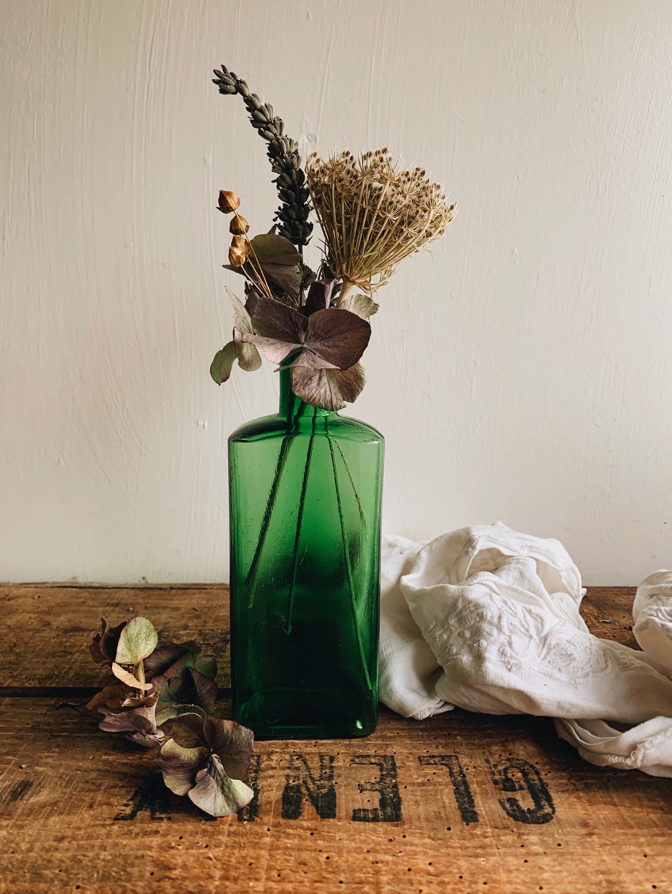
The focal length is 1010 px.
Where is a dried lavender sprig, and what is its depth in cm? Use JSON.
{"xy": [277, 158], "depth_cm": 43.7}
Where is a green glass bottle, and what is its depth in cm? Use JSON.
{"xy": [304, 571], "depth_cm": 46.0}
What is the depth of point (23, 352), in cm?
60.9
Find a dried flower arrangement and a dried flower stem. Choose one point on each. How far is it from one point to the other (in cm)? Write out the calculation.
Dried flower arrangement: at (347, 269), depth ≈ 44.8 cm
Dried flower stem: at (349, 562), depth ≈ 46.0 cm
Gap across the image ≈ 13.2 cm
Depth gap = 46.0 - 44.8 = 1.2 cm
Total distance = sqrt(gap across the image^2 + depth gap^2) = sqrt(13.2^2 + 1.2^2) = 13.3 cm
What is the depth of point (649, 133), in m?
0.596
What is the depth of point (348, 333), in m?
0.422
